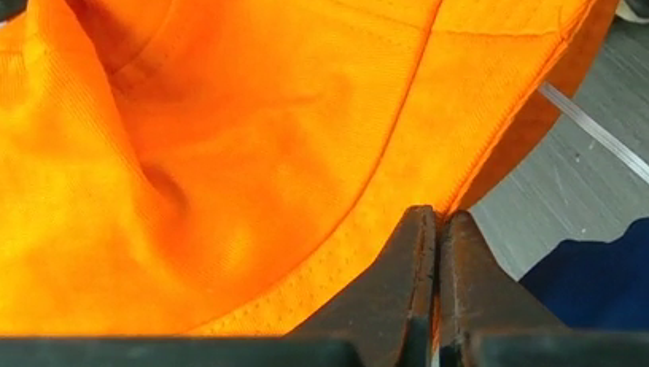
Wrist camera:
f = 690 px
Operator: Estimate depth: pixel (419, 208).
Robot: 0.139 metres
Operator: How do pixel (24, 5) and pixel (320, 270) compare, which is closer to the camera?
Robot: pixel (320, 270)
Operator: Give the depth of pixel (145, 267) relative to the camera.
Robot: 0.173 metres
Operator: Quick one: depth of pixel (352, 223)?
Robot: 0.162 metres
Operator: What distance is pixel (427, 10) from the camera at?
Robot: 0.162 metres
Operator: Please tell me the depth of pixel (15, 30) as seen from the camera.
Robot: 0.190 metres
